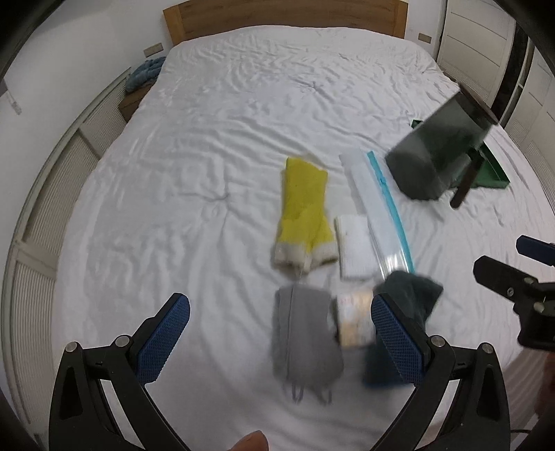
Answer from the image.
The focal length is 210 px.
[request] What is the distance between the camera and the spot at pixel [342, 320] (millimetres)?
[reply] 240 mm
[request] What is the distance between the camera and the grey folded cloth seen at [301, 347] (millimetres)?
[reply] 224 mm
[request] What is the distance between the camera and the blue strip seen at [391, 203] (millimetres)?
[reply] 321 mm
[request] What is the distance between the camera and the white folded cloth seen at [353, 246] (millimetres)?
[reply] 288 mm
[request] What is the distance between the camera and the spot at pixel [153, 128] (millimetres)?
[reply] 507 mm
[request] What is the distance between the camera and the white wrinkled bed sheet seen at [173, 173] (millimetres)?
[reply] 395 mm
